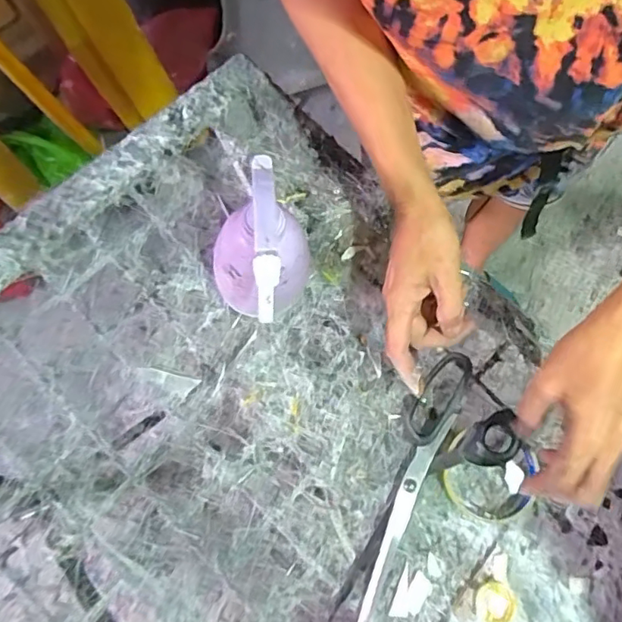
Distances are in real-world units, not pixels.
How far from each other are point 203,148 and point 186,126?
1.12 inches

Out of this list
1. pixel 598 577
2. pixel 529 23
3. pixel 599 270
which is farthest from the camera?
pixel 599 270

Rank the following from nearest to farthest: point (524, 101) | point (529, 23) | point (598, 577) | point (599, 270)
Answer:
point (529, 23) → point (524, 101) → point (598, 577) → point (599, 270)

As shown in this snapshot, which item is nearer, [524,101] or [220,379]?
[524,101]

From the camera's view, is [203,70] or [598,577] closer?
[598,577]

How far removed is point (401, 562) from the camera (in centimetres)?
48.4

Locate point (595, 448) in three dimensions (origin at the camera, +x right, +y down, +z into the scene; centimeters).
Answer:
(19.1, 9.1, 36.1)

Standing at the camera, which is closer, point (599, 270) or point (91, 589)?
point (91, 589)

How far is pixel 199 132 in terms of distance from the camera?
550 mm

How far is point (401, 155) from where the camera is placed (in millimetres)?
414

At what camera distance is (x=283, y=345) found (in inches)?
20.67

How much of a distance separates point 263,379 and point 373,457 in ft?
0.402

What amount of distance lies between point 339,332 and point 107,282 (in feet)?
0.728

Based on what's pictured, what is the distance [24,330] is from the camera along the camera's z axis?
51.0 cm

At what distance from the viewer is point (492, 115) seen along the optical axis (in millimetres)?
418

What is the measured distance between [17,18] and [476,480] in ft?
4.398

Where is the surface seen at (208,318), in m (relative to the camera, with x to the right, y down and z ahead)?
(-0.094, 0.004, 0.525)

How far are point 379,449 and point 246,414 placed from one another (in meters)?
0.124

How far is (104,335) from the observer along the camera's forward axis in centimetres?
51.6

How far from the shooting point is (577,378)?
356 millimetres

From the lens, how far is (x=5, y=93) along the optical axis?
1.278m

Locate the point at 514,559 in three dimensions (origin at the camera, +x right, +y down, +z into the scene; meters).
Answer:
(0.177, 0.211, 0.482)

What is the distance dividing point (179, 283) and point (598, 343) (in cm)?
36.5
